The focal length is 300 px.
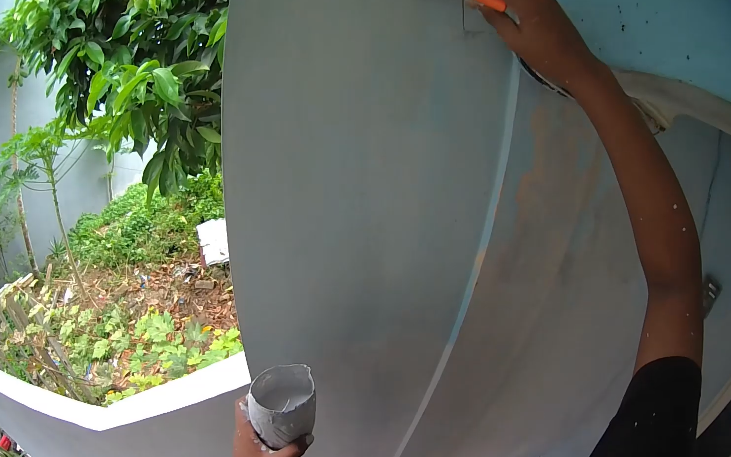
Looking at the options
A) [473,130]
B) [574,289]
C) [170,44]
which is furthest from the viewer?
[170,44]

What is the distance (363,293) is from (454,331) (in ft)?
0.76

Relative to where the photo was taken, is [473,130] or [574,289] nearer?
[473,130]

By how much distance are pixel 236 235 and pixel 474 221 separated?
0.38 metres

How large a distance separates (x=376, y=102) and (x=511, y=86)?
218 millimetres

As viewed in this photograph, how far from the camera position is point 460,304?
22.25 inches

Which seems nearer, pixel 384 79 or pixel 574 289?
pixel 384 79

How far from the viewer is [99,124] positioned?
1926 mm

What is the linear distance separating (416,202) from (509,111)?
213mm

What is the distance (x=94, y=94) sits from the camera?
0.78m

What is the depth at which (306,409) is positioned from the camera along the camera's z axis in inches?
11.81

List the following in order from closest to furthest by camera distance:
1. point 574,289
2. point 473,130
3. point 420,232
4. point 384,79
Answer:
point 384,79
point 473,130
point 420,232
point 574,289

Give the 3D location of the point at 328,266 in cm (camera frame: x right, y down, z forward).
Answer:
(-5.7, 5.8, 46.3)

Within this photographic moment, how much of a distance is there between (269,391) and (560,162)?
1.996 ft

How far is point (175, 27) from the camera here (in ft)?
3.30

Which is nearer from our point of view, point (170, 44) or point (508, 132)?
point (508, 132)

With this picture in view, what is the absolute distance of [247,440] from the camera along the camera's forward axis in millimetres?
291

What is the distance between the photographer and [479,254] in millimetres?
512

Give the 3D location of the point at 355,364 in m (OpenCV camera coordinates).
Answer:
(-0.017, 0.283, 0.587)

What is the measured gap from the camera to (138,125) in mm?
938

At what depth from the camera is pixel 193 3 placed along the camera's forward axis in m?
1.05

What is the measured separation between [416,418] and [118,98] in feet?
4.89

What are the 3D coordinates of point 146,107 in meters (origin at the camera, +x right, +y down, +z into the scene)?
(-0.910, -0.537, 0.961)
